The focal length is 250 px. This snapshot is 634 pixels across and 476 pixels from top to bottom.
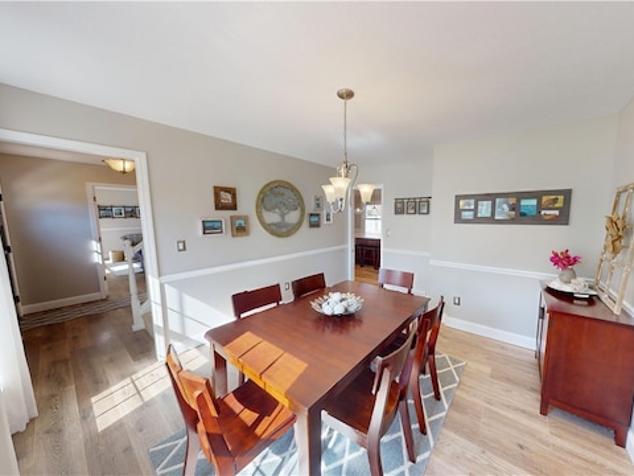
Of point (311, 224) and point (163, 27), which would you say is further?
point (311, 224)

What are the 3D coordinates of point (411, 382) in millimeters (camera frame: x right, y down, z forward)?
(640, 937, 1520)

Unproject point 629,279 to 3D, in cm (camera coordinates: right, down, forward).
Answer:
(217, 29, 134)

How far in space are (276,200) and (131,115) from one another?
168 centimetres

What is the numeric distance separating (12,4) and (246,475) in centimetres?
257

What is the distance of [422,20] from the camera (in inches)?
43.0

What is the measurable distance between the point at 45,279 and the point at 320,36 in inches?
212

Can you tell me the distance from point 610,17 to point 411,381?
2.16 metres

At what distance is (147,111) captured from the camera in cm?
247

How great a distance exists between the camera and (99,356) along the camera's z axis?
119 inches

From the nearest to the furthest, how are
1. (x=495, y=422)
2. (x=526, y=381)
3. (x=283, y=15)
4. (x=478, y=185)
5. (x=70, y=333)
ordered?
1. (x=283, y=15)
2. (x=495, y=422)
3. (x=526, y=381)
4. (x=478, y=185)
5. (x=70, y=333)

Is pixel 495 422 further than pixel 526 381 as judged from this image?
No

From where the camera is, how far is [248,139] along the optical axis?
3147 mm

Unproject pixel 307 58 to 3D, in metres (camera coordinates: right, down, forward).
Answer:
(-0.02, -1.05, 1.49)

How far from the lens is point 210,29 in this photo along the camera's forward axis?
4.44ft

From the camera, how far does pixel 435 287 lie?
3144 mm

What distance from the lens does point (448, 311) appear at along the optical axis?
3.03 m

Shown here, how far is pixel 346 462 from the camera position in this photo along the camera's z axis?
59.5 inches

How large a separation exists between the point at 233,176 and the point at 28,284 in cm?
363

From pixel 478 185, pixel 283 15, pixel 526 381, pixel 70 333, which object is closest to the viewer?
pixel 283 15

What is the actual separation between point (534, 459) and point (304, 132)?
3267 mm

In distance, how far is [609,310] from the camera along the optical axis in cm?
140
